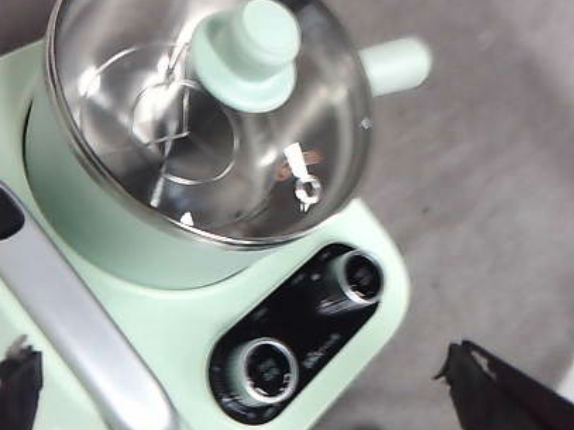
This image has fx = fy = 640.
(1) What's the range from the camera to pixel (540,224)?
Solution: 22.6 in
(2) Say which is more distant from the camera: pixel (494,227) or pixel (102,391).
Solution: Pixel (494,227)
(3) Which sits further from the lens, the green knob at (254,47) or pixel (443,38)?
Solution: Pixel (443,38)
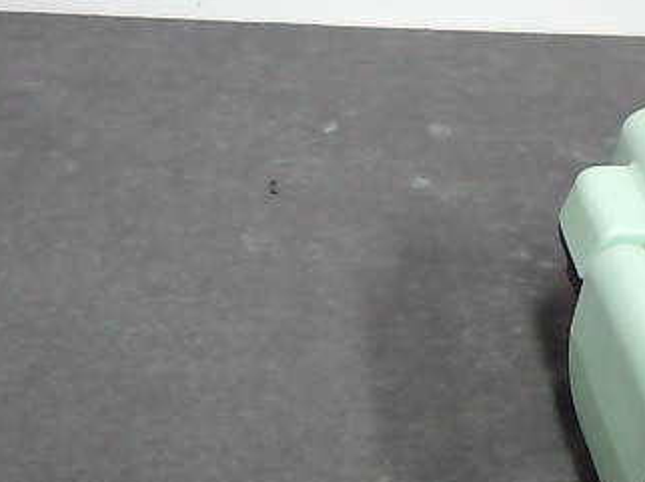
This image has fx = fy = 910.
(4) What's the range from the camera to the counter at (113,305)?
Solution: 14.4 in
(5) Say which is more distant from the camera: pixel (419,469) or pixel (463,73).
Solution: Pixel (463,73)
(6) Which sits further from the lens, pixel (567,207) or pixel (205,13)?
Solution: Pixel (205,13)
